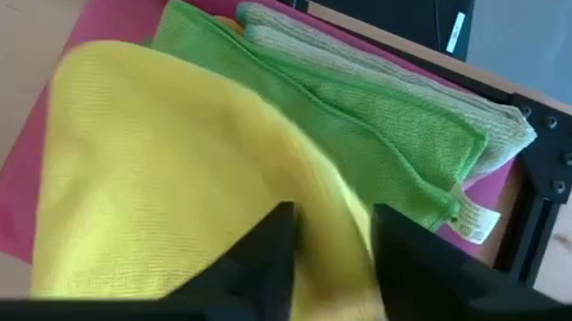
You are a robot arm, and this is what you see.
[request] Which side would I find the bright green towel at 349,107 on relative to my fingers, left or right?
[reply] Right.
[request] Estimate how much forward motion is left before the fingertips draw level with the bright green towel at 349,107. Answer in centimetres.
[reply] About 10.4cm.
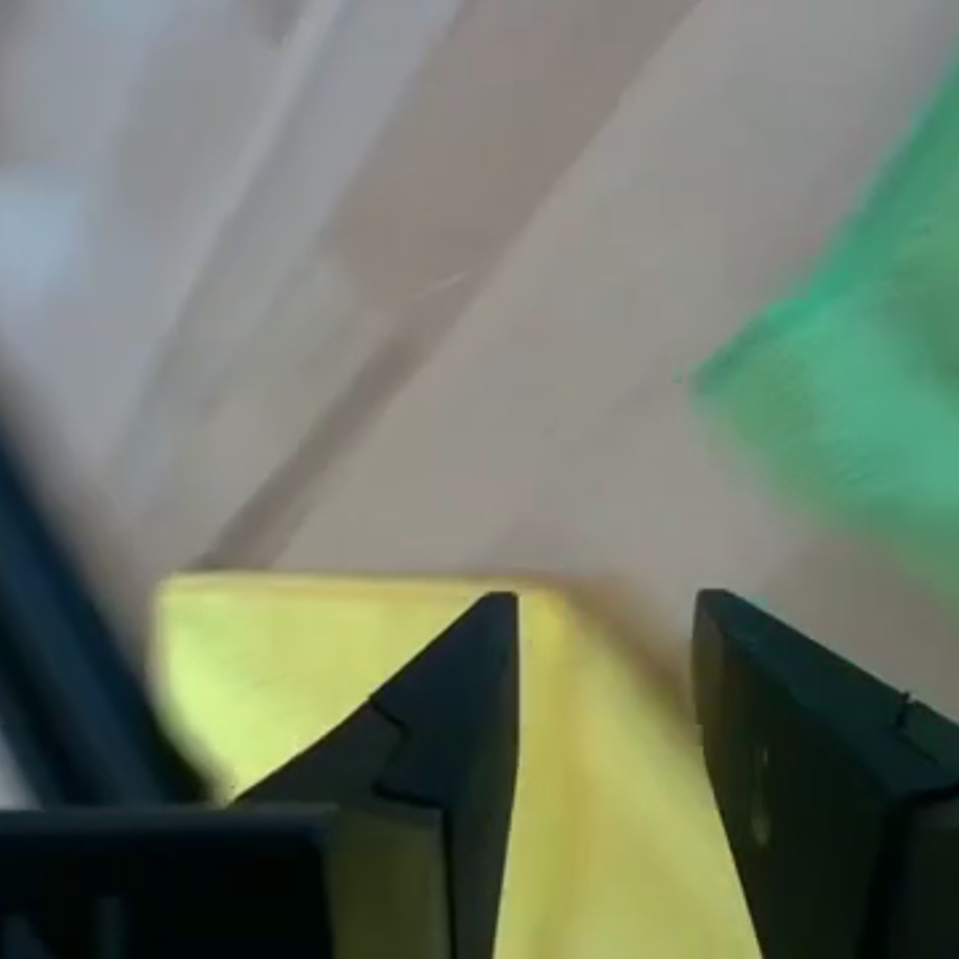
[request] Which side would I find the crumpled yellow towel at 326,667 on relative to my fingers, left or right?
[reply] Left.
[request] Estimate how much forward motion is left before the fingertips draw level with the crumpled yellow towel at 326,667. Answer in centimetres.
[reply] About 11.3cm.
